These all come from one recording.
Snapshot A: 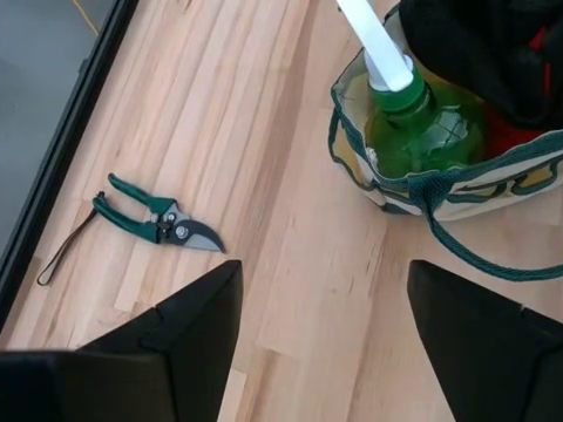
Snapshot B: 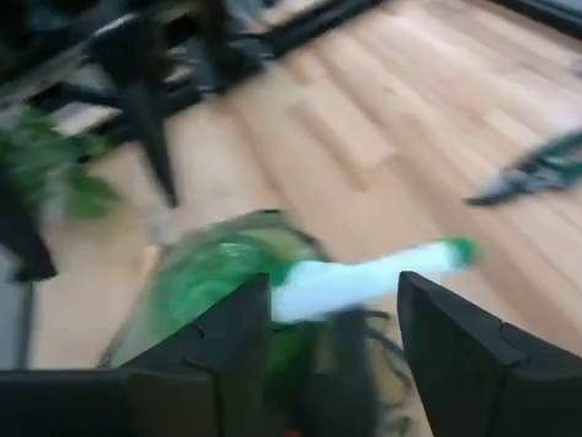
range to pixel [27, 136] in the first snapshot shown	69.7 inches
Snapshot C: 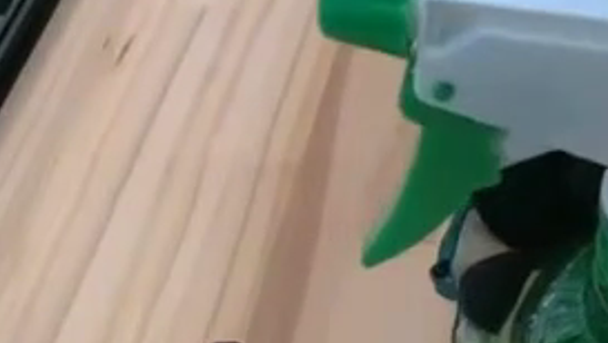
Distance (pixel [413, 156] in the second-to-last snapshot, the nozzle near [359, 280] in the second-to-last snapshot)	12.0 inches
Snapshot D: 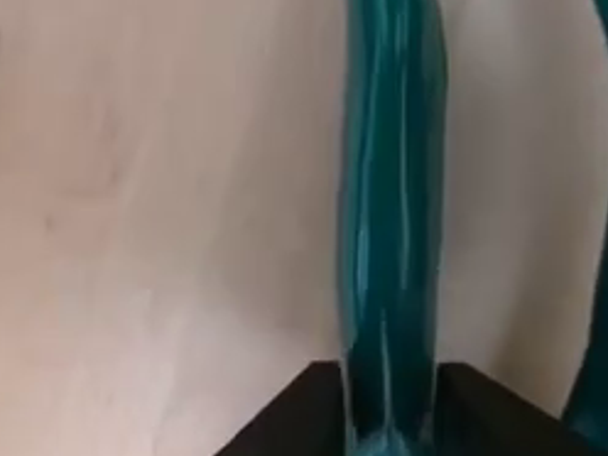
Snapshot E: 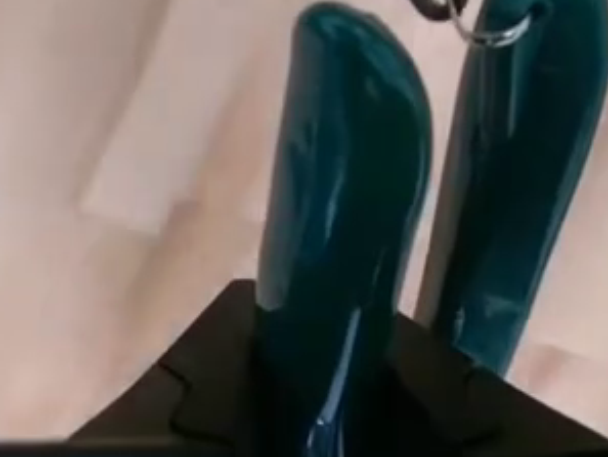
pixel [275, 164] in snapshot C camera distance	17.7 inches
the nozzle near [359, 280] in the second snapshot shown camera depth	6.2 inches
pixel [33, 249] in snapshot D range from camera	4.1 inches
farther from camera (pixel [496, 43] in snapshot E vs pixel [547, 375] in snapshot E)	pixel [547, 375] in snapshot E
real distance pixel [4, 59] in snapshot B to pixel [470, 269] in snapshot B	13.3 inches
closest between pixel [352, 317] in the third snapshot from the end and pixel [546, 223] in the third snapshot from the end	pixel [546, 223] in the third snapshot from the end
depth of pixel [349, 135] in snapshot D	3.9 inches
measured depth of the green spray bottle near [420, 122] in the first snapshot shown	9.5 inches
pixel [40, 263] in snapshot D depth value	4.2 inches
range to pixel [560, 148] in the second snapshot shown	14.2 inches
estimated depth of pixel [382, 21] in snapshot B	24.0 inches
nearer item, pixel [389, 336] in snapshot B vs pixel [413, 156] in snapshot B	pixel [389, 336] in snapshot B
